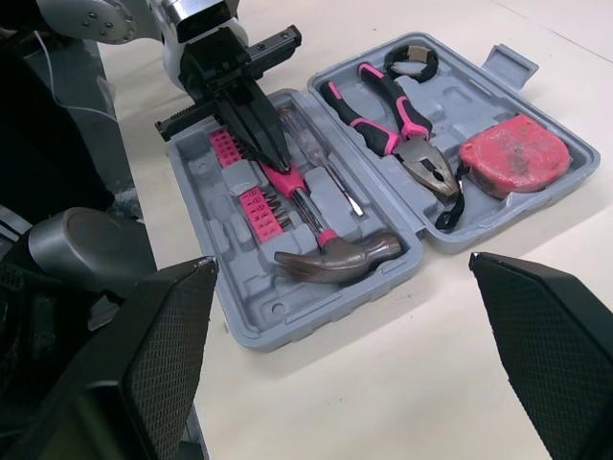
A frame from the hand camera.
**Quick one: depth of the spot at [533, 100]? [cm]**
29.6

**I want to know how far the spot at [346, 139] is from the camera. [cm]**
28.2

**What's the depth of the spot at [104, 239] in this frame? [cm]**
38.8

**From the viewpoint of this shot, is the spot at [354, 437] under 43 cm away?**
Yes

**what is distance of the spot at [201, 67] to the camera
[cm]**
25.3

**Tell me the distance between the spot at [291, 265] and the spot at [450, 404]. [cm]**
10.8

